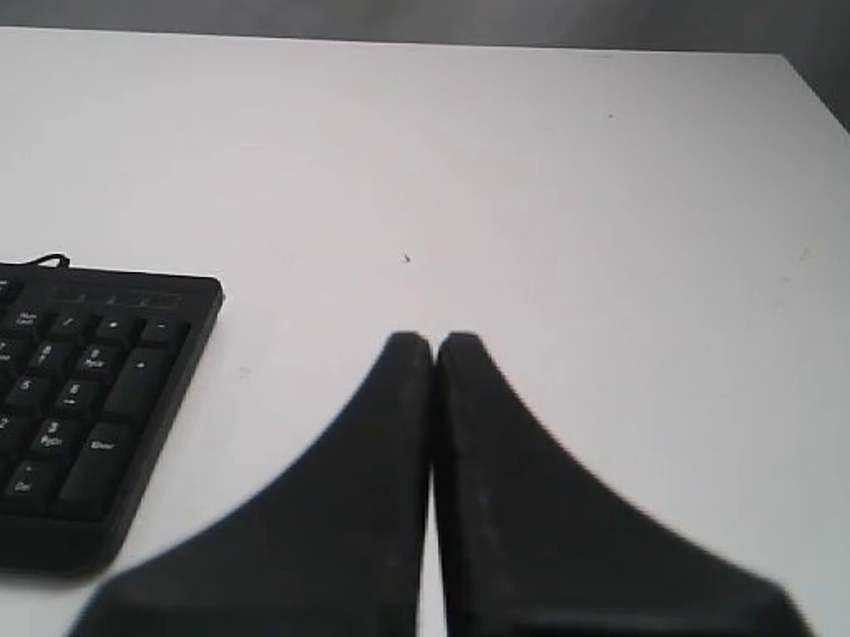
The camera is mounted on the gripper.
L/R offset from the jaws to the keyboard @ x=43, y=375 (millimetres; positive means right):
-150
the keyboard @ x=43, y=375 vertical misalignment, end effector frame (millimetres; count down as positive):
103
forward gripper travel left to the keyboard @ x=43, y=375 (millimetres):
184
